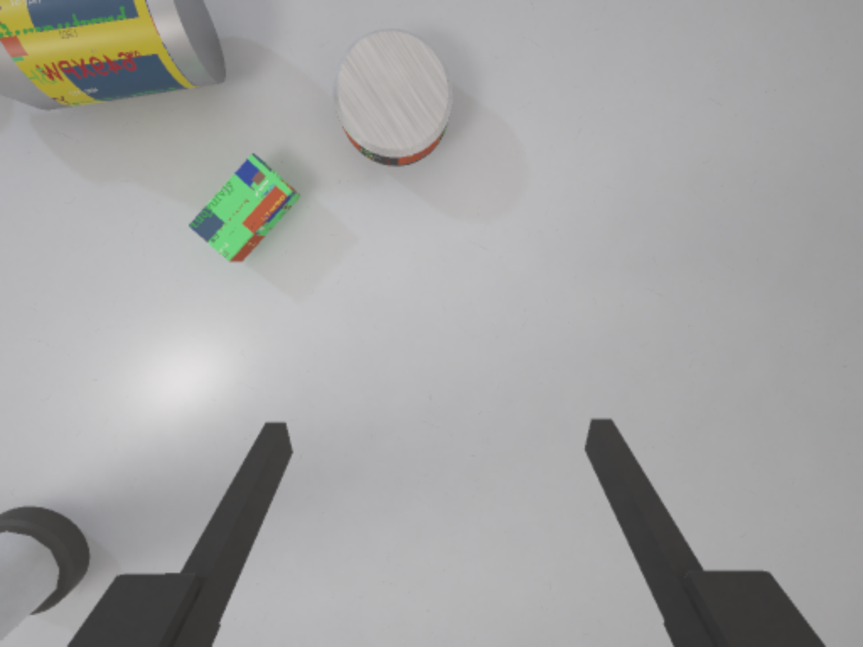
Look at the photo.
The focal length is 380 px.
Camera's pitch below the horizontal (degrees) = 81 deg
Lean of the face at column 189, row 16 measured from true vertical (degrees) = 0 deg
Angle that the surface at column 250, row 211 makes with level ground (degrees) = 0 deg
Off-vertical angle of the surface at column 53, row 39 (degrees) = 66 deg
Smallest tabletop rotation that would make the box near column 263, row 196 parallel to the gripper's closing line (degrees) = 45 deg
